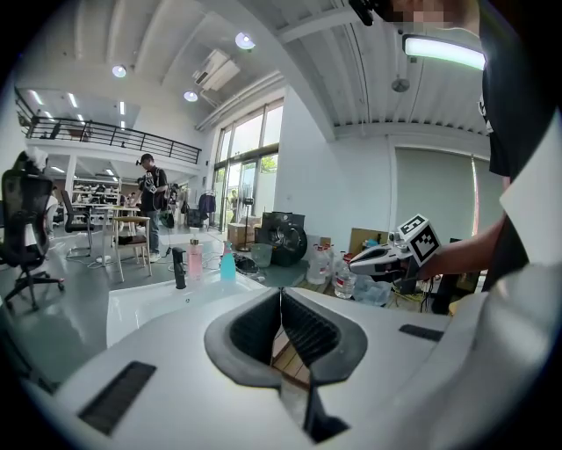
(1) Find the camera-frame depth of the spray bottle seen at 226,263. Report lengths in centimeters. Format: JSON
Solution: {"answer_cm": 65.6}
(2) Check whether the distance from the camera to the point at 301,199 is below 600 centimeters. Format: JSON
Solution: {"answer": true}
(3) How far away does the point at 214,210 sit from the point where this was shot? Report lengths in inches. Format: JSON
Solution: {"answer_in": 196.4}
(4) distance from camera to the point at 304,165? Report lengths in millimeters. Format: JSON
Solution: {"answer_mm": 2818}
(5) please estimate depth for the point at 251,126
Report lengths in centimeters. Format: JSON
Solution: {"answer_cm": 434.3}
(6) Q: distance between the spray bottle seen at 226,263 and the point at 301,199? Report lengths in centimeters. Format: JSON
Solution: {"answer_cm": 244.2}
